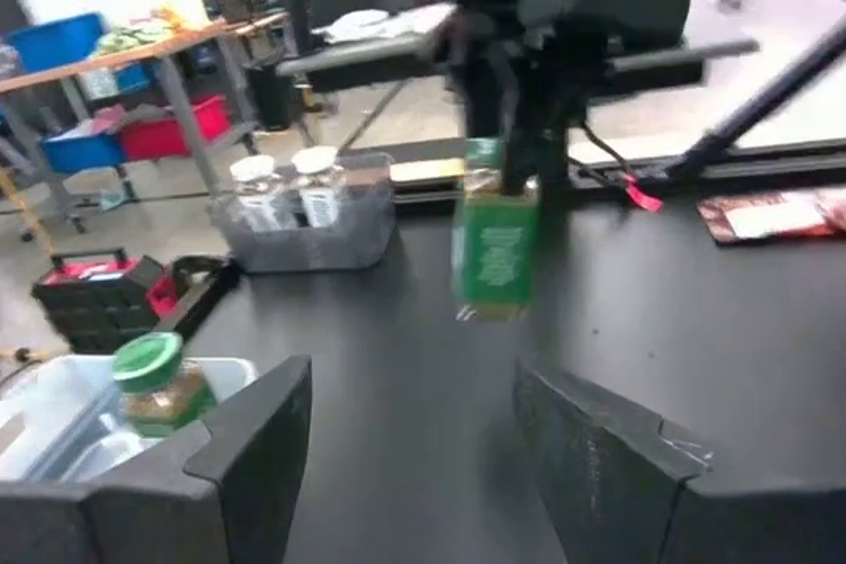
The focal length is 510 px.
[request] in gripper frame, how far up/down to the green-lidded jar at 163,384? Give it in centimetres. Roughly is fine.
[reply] down by 11 cm
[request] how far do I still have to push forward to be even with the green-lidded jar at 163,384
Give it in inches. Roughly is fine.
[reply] approximately 7 in
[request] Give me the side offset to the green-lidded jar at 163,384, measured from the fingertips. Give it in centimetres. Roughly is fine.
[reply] left by 14 cm
